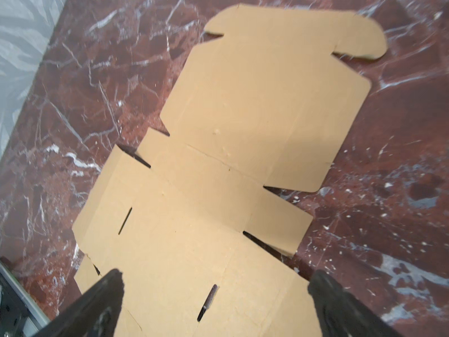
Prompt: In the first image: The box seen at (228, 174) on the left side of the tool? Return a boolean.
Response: False

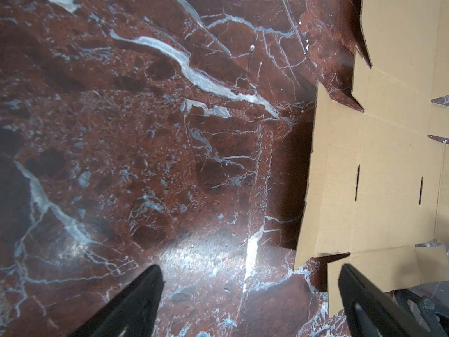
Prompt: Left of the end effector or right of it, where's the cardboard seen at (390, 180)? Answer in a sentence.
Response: Horizontally, the cardboard seen at (390, 180) is offset from the gripper to the right.

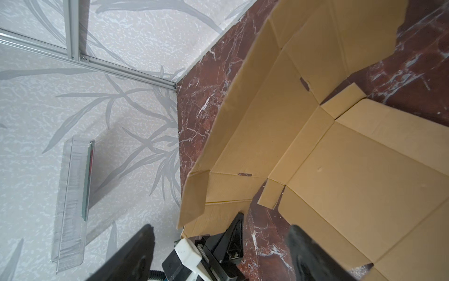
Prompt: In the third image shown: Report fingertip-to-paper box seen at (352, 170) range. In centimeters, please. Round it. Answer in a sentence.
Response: The gap from the gripper tips to the paper box seen at (352, 170) is around 27 centimetres.

